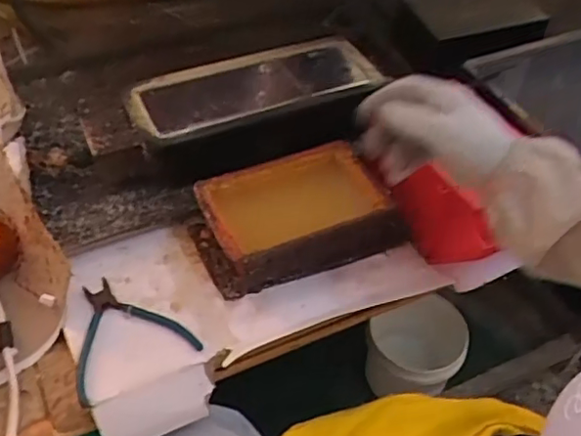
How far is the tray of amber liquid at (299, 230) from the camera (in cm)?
70.8
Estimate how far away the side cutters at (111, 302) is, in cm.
64.4
